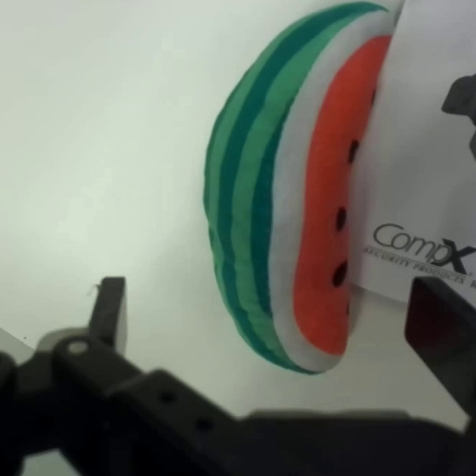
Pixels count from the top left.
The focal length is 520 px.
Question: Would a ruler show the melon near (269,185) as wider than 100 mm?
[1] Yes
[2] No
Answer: 2

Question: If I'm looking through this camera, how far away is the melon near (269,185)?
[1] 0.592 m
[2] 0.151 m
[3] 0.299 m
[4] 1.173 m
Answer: 2

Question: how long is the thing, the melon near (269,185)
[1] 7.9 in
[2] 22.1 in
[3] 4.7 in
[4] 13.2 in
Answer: 3

